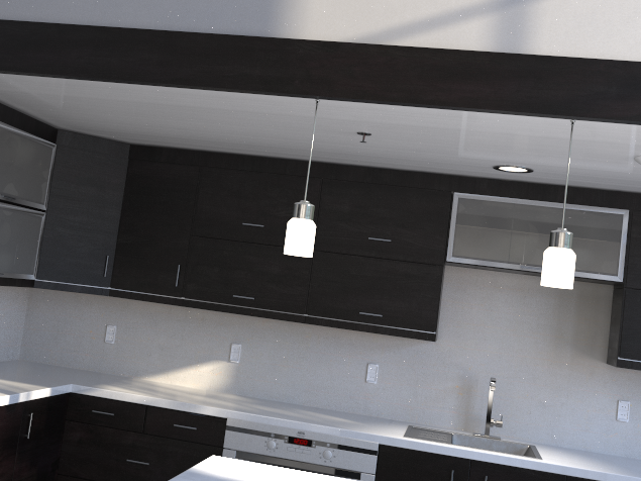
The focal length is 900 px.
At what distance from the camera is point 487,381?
5.15m

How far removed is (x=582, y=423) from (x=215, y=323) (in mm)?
2159

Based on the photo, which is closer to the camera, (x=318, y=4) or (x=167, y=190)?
(x=318, y=4)

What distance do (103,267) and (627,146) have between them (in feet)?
9.73

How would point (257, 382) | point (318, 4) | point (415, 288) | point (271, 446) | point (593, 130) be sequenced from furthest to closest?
1. point (257, 382)
2. point (415, 288)
3. point (271, 446)
4. point (593, 130)
5. point (318, 4)

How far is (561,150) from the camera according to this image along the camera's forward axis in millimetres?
3890

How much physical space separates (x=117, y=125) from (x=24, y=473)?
5.98ft

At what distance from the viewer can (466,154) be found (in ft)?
14.0

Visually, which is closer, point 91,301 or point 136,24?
point 136,24

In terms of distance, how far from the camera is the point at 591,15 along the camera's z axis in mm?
2922

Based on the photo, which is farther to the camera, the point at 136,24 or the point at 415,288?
the point at 415,288

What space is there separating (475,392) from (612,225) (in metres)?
1.20

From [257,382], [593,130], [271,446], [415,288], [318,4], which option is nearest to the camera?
[318,4]

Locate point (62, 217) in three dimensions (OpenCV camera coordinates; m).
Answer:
(-1.47, -0.13, 5.01)

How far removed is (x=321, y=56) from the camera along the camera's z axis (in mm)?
3022

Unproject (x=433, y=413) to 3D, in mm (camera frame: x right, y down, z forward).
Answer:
(637, 979, 5182)

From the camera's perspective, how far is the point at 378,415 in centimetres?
523

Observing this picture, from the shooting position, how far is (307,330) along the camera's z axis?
5.33 metres

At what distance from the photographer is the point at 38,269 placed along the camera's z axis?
494 cm

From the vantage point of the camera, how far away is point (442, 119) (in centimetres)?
356

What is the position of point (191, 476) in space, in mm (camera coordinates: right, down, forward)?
(-384, 697, 2669)

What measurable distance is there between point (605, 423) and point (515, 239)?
1137mm

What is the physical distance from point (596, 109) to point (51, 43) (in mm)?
1896
